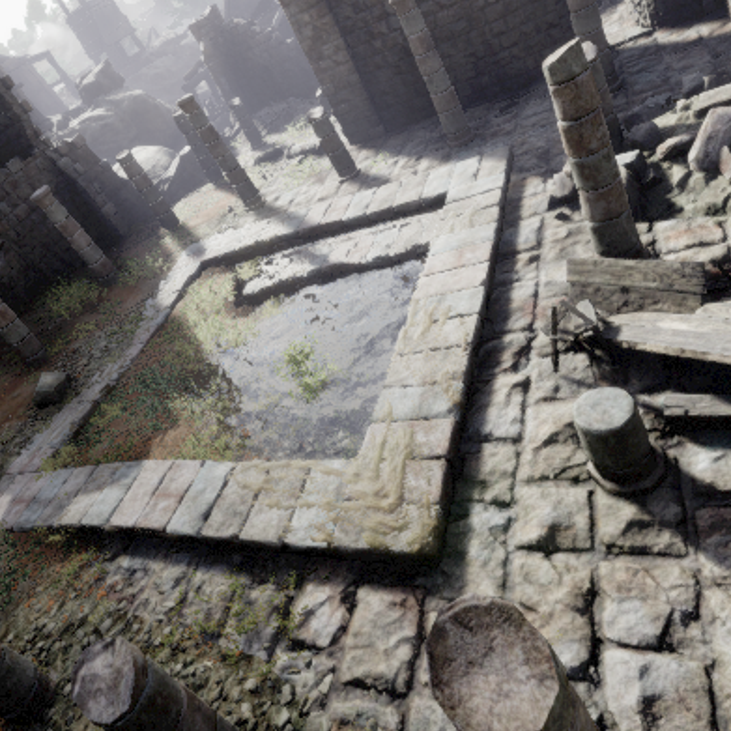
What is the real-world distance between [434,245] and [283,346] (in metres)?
3.65

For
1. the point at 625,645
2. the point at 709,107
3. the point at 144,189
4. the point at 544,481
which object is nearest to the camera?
the point at 625,645

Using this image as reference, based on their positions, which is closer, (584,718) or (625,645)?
(584,718)

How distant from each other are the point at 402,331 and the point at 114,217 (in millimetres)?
14811

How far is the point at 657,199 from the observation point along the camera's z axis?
953 cm

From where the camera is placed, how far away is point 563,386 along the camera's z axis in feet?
25.9

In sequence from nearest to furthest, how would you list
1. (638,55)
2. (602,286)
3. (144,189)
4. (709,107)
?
(602,286) → (709,107) → (638,55) → (144,189)

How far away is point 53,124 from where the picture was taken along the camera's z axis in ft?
106

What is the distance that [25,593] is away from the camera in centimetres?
938

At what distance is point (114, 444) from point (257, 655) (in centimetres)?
625

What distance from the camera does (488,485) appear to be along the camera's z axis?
7.39m

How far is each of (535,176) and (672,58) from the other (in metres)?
4.71

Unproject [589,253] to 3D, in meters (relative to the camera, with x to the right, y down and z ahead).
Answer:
(3.47, -1.81, 9.48)

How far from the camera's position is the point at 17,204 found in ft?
57.7

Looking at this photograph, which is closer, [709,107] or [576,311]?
[576,311]

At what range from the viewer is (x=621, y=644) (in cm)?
566

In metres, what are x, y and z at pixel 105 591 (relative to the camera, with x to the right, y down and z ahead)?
(-3.71, 3.14, 8.70)

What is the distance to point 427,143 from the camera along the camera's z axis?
16301 mm

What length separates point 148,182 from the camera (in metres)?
18.8

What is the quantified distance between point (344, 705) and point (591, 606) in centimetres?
253

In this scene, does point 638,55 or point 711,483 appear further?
point 638,55

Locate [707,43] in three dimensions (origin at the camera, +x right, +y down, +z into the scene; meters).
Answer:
(7.49, -7.12, 12.93)

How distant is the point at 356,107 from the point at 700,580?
15924 millimetres
